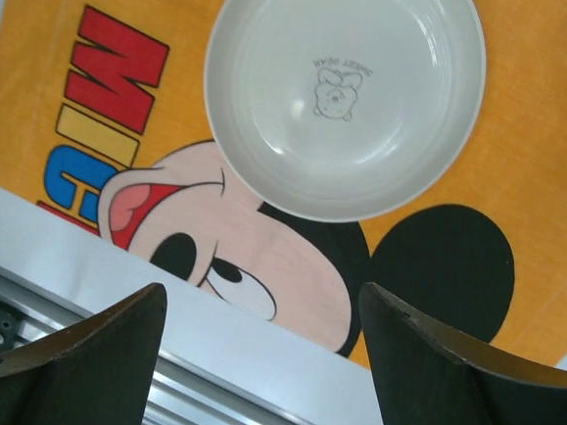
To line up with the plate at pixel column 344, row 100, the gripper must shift right.
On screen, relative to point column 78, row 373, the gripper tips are higher.
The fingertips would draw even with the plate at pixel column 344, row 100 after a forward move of 19.1 centimetres.
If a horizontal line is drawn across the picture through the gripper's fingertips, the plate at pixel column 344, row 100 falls above it.
